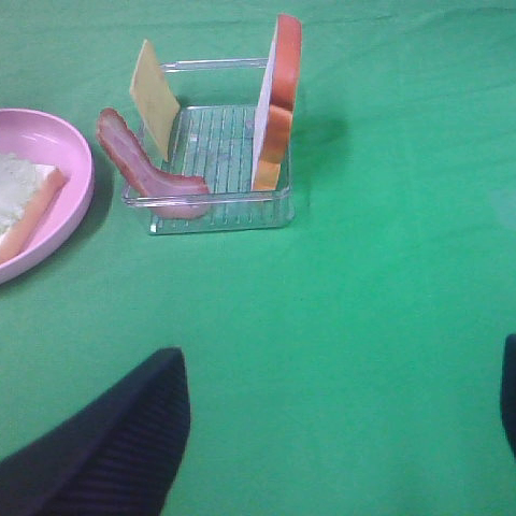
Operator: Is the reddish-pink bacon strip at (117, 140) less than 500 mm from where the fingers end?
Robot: Yes
